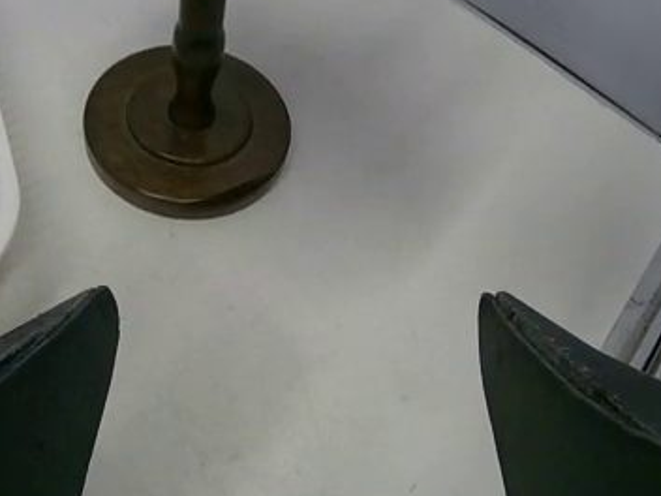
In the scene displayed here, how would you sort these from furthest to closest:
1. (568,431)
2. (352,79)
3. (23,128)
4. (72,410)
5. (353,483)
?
1. (352,79)
2. (23,128)
3. (353,483)
4. (72,410)
5. (568,431)

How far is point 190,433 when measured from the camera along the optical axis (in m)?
0.453

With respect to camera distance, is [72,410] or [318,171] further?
[318,171]

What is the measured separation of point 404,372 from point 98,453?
0.203 metres

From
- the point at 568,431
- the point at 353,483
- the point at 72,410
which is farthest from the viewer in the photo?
the point at 353,483

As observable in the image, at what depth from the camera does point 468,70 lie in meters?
0.675

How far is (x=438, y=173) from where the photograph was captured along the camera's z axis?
60.3 centimetres

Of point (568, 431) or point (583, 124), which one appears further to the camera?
point (583, 124)

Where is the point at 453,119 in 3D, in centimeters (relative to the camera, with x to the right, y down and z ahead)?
(10.7, -11.2, 63.9)

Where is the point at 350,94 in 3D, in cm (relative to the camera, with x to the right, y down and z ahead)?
(1.7, -13.0, 62.6)

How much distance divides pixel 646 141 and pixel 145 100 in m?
0.453

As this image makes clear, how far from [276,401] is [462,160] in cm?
26.5

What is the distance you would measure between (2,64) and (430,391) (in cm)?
40.3

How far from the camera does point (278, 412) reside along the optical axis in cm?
47.3

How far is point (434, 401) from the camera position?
0.501 m

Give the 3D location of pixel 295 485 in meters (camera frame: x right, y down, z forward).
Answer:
(-0.021, 0.143, 0.452)

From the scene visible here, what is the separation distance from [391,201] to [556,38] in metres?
0.322

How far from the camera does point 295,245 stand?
0.538 meters

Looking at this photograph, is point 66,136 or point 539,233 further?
point 539,233

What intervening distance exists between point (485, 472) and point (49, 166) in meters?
0.366

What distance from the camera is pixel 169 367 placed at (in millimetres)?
472

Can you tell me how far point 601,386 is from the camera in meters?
0.095

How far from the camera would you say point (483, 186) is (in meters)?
0.607
